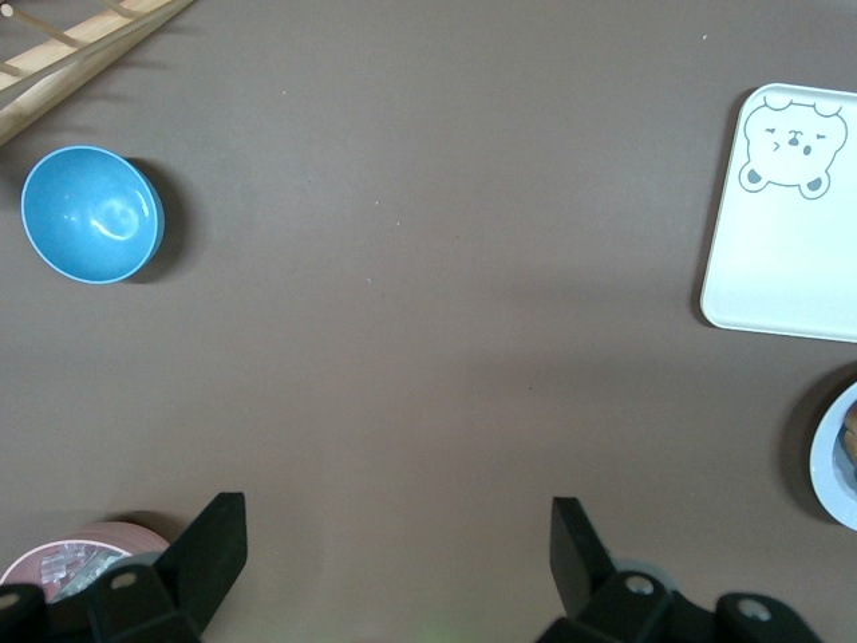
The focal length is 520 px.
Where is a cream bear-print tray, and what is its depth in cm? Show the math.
Location: (781, 275)
Edge pixels: (777, 332), (804, 87)
Span in pixels = sqrt((804 - 777)**2 + (332 - 87)**2) = 246 px
Physical span ~ 27.0 cm
Distance = focal length * physical span / span in pixels = 520 * 27.0 / 246 = 57.1 cm
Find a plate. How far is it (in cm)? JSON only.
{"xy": [832, 468], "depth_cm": 61.5}
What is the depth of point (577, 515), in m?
0.136
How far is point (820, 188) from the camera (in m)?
0.578
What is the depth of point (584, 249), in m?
0.586
